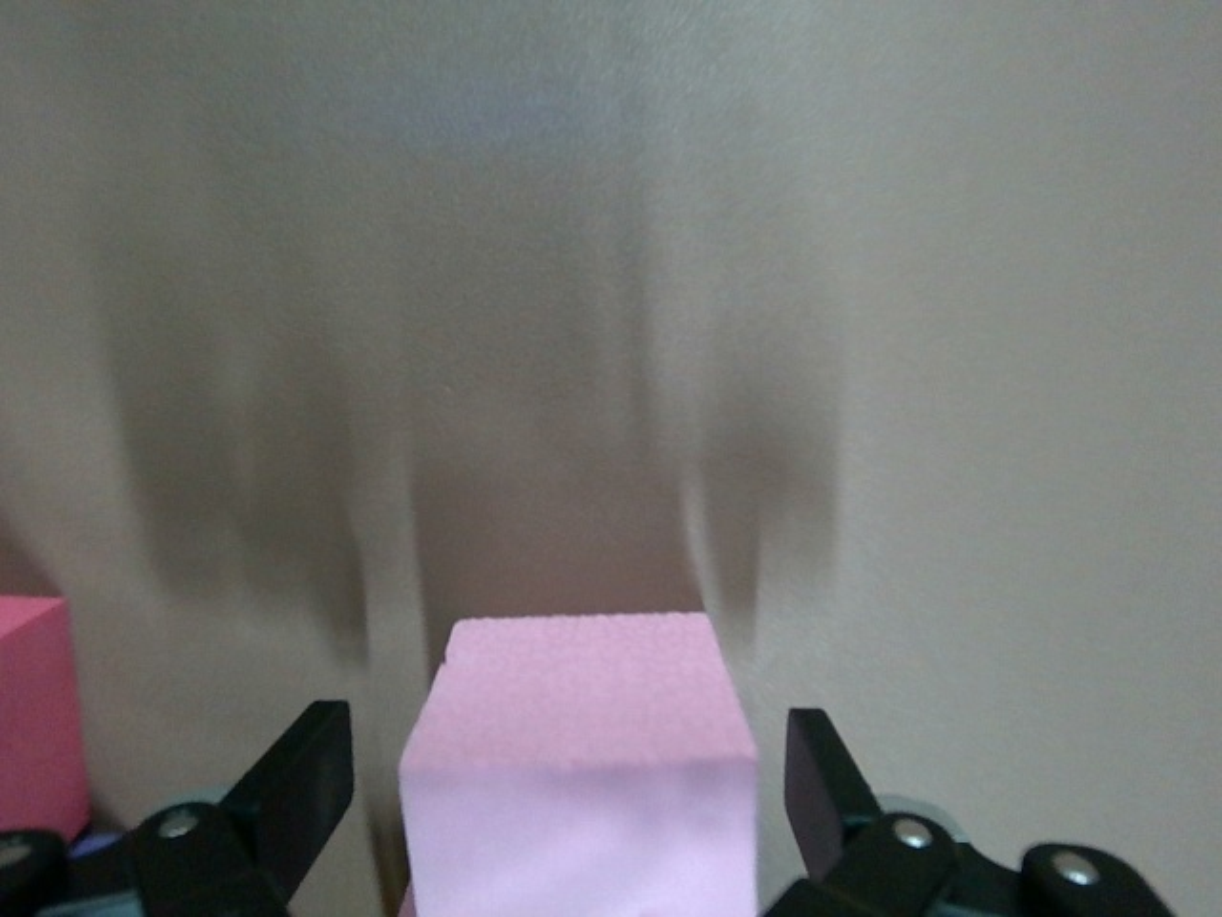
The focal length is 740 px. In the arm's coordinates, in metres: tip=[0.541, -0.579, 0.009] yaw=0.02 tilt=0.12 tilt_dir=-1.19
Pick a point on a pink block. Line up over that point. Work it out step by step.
Pink block: at (579, 763)
Going straight down, the gripper lands at: (570, 746)
Gap right in the picture ≈ 0.002 m
Gap up in the picture ≈ 0.025 m (measured parallel to the ground, though from here the point appears below the landing spot)
Picture right, in the arm's axes = (cos(yaw), sin(yaw)) = (cos(0.02), sin(0.02)) = (1.000, 0.020)
Picture up, in the arm's axes = (-sin(yaw), cos(yaw)) = (-0.020, 1.000)
Move = gap right × picture right + gap up × picture up = 0.002 × (1.000, 0.020) + 0.025 × (-0.020, 1.000) = (0.002, 0.025) m
Goal = tip + move = (0.541, -0.579) + (0.002, 0.025) = (0.543, -0.554) m
Length of the move = √(0.002² + 0.025²) = 0.025 m
Already lined up (within 0.02 m)? 0.025 ≥ 0.02, so no
